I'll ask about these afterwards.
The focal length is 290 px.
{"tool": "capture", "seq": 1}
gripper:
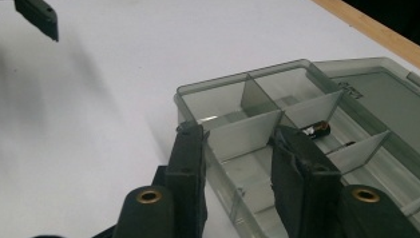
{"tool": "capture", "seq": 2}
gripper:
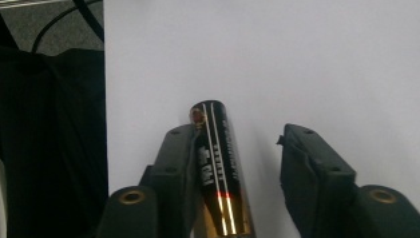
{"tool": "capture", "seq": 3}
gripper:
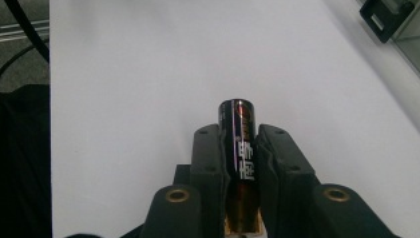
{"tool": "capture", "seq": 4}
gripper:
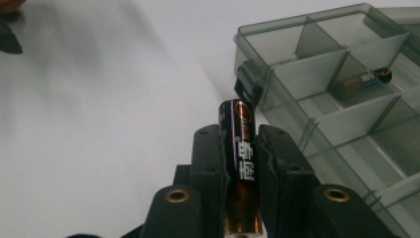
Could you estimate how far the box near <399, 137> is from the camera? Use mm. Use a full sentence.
From the lens, the box near <399, 137> is about 186 mm away.

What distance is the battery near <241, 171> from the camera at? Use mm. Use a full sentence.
Along the camera's viewing axis, the battery near <241, 171> is 89 mm out.

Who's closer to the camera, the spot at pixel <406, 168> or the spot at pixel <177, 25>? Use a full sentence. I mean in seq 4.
Comparing the spot at pixel <406, 168> with the spot at pixel <177, 25>, the nearer to the camera is the spot at pixel <406, 168>.

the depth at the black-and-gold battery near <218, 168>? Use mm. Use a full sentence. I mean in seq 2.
The depth of the black-and-gold battery near <218, 168> is 97 mm.

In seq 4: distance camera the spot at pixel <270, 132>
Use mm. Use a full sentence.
The estimated depth of the spot at pixel <270, 132> from the camera is 95 mm.

